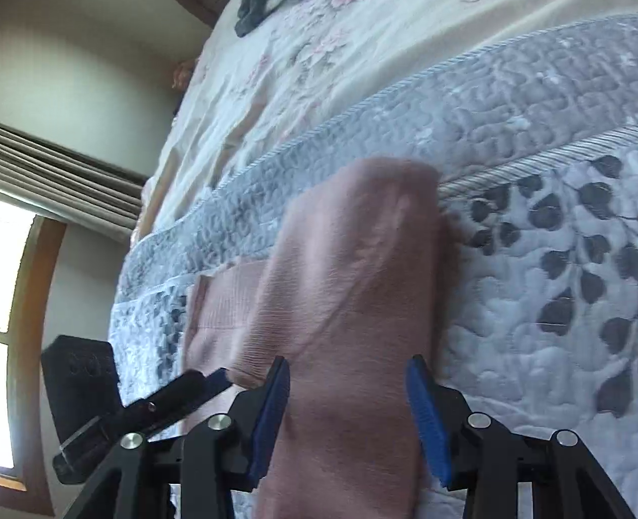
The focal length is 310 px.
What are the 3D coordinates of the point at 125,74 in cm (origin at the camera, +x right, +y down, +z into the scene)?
(-119.0, -113.0, 134.1)

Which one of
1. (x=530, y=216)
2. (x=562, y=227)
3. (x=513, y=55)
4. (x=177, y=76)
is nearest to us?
(x=562, y=227)

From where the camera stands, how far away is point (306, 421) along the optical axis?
0.559ft

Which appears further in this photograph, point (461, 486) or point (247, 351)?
point (247, 351)

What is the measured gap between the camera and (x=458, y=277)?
0.677 ft

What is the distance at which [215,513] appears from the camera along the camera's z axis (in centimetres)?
4.5

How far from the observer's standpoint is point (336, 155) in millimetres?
363

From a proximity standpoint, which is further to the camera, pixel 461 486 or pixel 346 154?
pixel 346 154

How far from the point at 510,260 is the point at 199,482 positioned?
208 millimetres

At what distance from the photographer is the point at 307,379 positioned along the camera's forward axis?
0.184 meters

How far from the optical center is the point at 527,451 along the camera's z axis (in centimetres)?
5.7

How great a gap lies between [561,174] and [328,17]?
1.908 feet

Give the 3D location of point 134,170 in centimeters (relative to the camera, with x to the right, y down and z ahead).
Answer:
(-91.8, -45.4, 129.1)

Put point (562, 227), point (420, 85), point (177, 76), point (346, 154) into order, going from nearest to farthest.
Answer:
1. point (562, 227)
2. point (420, 85)
3. point (346, 154)
4. point (177, 76)

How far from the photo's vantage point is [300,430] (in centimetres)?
16.9

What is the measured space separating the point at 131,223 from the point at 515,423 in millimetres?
1498

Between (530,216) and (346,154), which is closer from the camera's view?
(530,216)

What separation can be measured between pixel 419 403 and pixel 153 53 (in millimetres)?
2311

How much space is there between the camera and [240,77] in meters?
0.673

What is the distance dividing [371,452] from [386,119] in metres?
0.318

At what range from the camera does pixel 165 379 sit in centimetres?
45.8

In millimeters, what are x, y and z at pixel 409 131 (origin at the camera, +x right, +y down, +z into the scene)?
(88, -131, 282)
